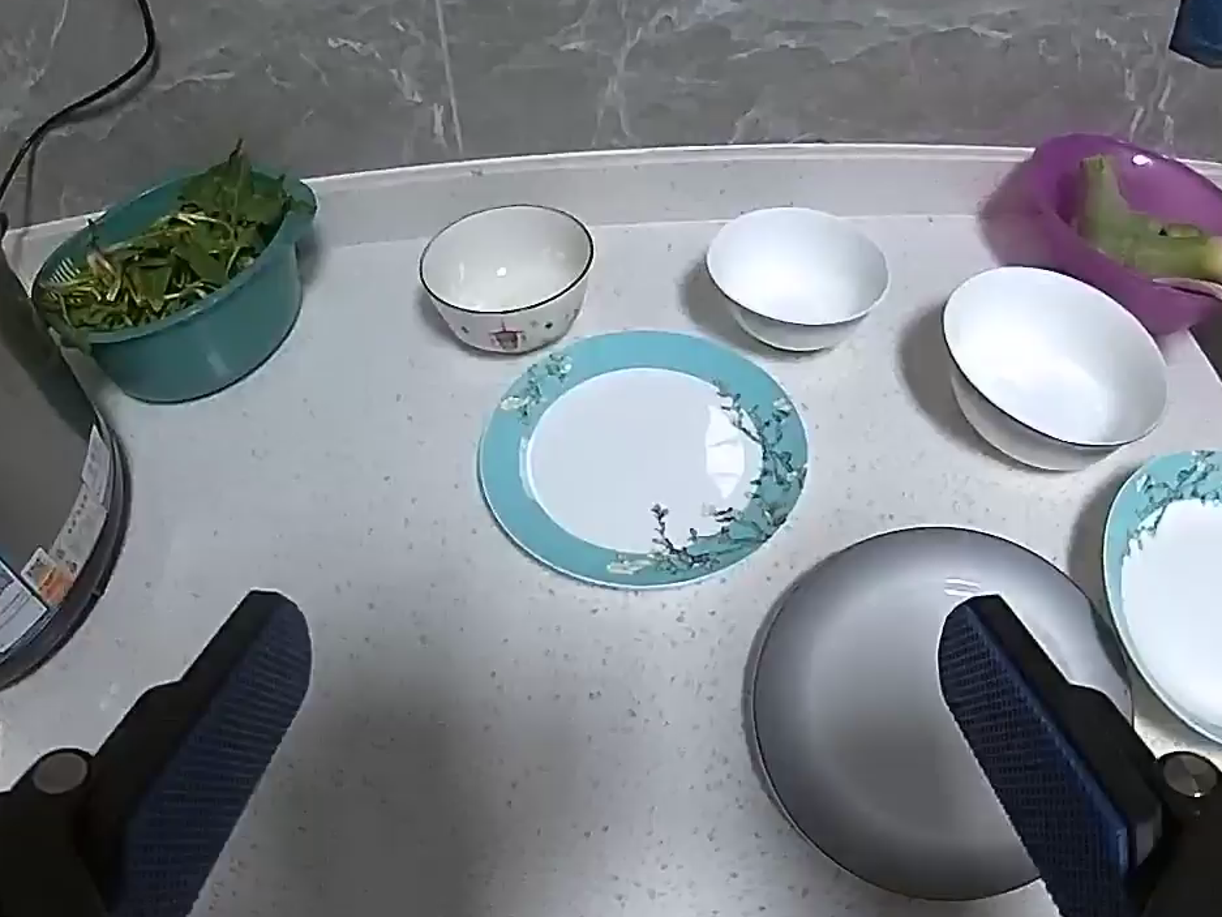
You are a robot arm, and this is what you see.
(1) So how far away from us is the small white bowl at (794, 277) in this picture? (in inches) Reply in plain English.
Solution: In this image, the depth of the small white bowl at (794, 277) is roughly 27.9 inches.
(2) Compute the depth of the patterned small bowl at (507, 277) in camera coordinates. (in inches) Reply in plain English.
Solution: The depth of the patterned small bowl at (507, 277) is 28.1 inches.
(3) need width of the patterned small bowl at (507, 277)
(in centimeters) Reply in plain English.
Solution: The patterned small bowl at (507, 277) is approximately 14.7 centimeters in width.
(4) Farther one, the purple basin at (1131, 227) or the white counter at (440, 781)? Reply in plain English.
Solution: Checking the purple basin at (1131, 227) against the white counter at (440, 781), the farther from the camera turns out to be the purple basin.
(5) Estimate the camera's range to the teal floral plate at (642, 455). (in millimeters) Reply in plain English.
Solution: The camera sees the teal floral plate at (642, 455) at a depth of 576 millimeters.
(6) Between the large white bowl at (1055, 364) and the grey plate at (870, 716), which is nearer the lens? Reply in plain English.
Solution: In the comparison between the grey plate at (870, 716) and the large white bowl at (1055, 364), the closer to the camera is the grey plate.
